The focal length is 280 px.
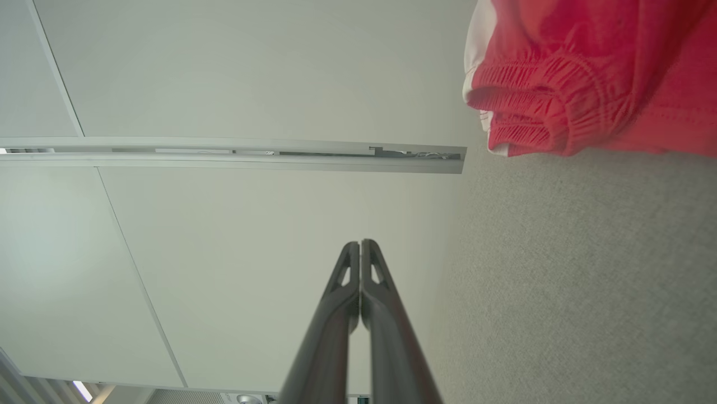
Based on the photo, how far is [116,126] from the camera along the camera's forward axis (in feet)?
2.37

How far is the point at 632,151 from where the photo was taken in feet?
0.48

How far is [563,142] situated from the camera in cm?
14.8

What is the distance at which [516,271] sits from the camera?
0.25m

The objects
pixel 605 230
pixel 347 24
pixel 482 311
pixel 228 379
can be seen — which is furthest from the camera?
pixel 228 379

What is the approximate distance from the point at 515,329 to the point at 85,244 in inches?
48.04

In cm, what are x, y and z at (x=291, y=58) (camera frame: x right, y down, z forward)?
(-15.0, -37.4, 63.1)

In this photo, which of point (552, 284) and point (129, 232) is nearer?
point (552, 284)

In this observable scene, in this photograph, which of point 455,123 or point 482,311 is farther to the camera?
point 455,123

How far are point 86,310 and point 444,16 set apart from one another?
4.939ft

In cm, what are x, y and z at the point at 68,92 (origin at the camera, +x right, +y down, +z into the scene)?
(-75.4, -33.6, 68.9)

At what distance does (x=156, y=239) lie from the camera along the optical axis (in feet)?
2.86

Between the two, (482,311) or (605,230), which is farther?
(482,311)

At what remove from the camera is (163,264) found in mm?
908

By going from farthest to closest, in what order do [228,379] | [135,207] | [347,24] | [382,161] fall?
[228,379], [135,207], [382,161], [347,24]

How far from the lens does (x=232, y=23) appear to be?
0.60 m

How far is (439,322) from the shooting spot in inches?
19.72

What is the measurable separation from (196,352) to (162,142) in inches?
31.95

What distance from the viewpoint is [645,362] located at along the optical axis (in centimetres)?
13.4

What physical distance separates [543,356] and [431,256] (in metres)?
0.62

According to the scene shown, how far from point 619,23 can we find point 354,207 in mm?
678

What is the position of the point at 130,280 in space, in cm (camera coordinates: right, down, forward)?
(-78.1, 20.3, 93.6)

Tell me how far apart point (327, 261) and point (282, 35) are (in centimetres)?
59.2
